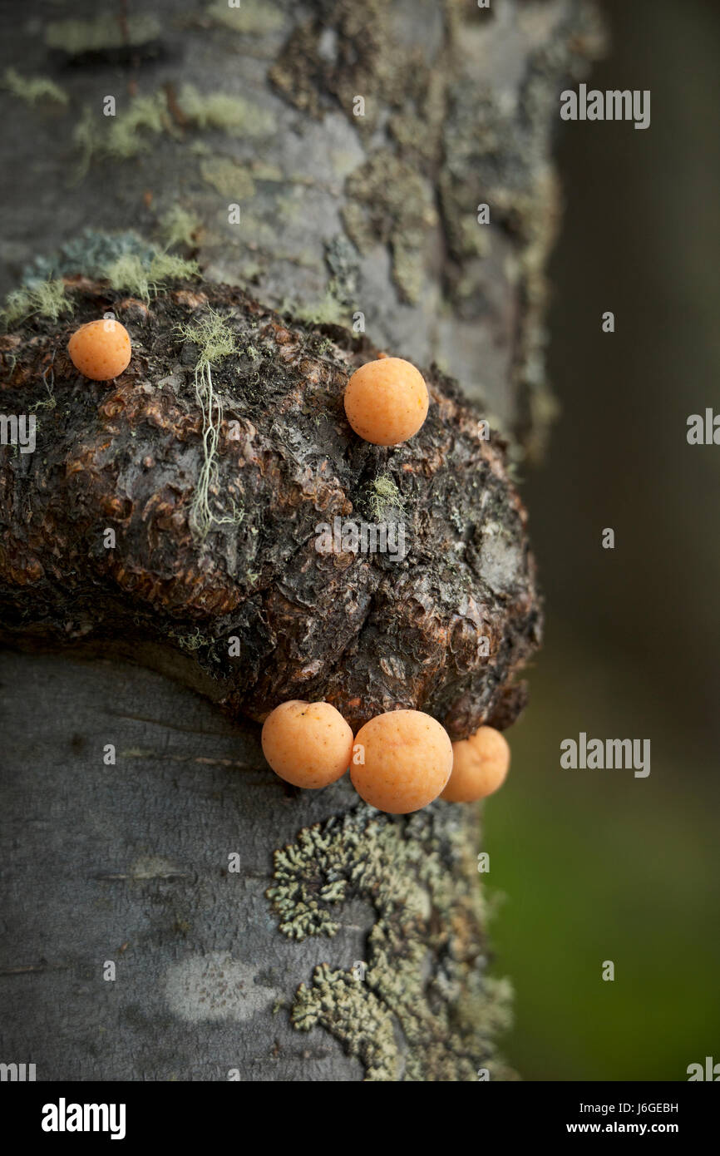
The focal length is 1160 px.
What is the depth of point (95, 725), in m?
0.30
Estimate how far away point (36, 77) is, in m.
0.37
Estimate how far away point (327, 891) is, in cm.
30.7
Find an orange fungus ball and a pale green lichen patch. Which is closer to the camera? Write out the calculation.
Orange fungus ball: at (401, 761), depth: about 27.8 cm
Pale green lichen patch: at (403, 943), depth: about 32.6 cm
Compare the depths: 27.8 < 32.6
Closer: orange fungus ball
